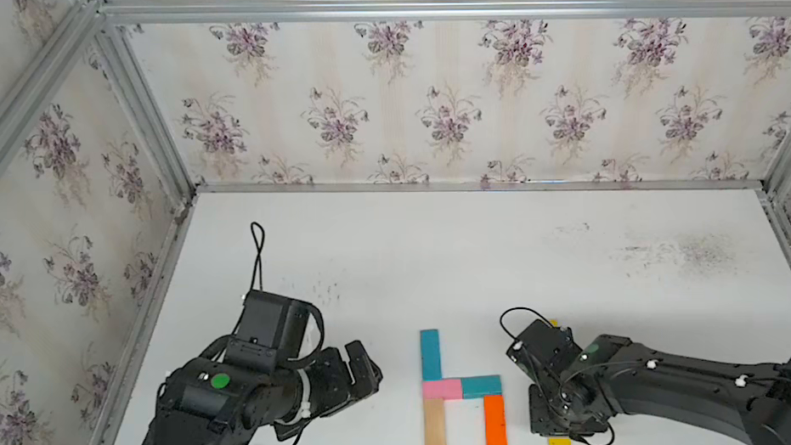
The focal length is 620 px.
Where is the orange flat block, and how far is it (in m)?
(496, 444), 0.891 m
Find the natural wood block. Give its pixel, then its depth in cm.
(434, 417), 91.6 cm
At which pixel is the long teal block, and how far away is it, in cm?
(432, 369), 96.9 cm
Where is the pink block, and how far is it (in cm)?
(445, 389), 94.2 cm
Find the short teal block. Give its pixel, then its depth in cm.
(474, 387), 94.2 cm
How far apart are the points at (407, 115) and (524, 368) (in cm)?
58.2
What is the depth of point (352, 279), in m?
1.085
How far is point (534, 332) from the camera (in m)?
0.748
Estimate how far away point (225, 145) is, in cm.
118.6
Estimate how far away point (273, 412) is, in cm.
57.3
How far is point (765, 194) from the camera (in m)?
1.262
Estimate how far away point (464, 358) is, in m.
0.984
